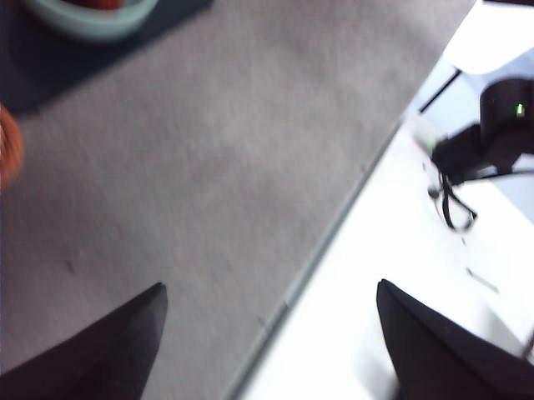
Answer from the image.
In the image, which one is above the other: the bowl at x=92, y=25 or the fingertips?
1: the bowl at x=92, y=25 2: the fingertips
1: the bowl at x=92, y=25
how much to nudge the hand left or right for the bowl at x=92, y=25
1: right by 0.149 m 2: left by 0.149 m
2: left by 0.149 m
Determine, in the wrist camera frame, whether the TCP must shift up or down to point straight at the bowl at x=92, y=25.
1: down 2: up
2: up
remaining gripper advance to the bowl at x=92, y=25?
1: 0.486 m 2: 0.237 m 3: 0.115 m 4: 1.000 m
2: 0.237 m
